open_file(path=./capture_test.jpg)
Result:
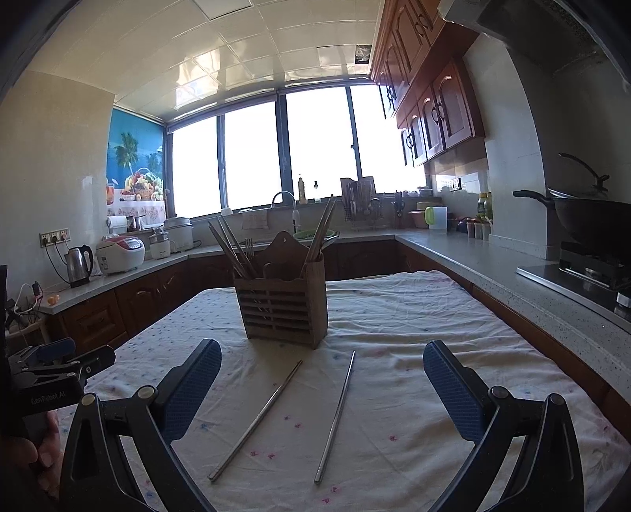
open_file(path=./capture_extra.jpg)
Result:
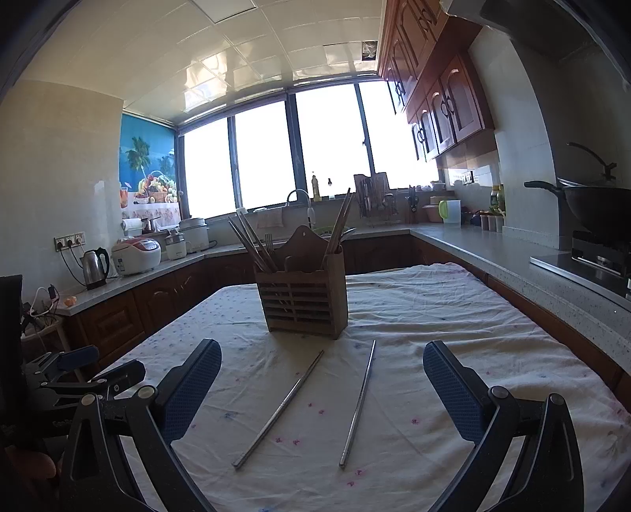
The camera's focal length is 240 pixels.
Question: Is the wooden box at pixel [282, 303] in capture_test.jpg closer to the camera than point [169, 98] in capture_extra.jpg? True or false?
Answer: True.

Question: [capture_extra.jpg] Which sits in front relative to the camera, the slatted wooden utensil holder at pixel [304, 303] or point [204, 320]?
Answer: slatted wooden utensil holder at pixel [304, 303]

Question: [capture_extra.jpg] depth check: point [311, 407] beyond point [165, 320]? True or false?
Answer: False.

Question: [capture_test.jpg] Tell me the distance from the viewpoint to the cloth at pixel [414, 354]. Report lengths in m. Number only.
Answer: 0.32

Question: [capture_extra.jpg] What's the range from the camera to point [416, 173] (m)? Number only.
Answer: 1.90

